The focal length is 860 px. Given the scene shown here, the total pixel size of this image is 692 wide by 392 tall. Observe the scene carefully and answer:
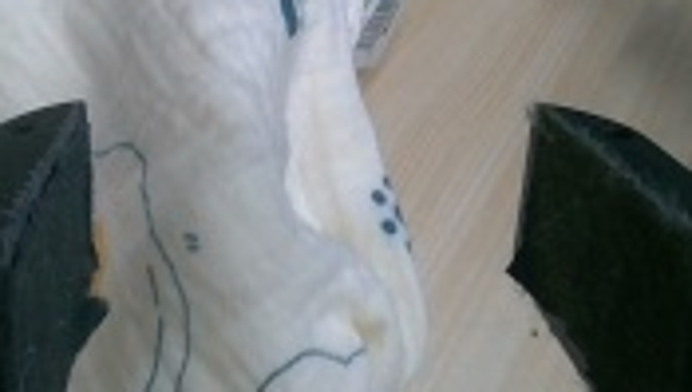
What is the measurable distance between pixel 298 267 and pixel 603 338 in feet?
0.22

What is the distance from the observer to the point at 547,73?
0.958 ft

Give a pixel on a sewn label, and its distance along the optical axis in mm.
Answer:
[381,13], 252 mm

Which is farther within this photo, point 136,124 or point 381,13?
point 381,13

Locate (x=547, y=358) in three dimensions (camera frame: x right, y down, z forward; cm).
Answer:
(5.3, 4.3, 24.6)

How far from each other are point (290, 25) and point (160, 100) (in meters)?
0.03

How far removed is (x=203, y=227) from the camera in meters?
0.14

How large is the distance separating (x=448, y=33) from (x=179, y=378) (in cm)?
16.5

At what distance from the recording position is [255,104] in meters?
0.15

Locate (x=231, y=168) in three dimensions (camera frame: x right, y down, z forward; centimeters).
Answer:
(-2.0, -0.5, 14.7)

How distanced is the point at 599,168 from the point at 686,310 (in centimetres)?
1.9

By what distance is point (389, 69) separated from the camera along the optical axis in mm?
255

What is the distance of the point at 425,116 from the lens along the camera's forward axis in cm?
25.5

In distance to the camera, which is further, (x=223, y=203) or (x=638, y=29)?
(x=638, y=29)

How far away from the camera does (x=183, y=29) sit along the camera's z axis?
6.18 inches

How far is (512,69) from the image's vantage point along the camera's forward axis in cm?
28.3

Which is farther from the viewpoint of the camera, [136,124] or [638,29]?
[638,29]

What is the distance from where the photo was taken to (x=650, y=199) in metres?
0.08
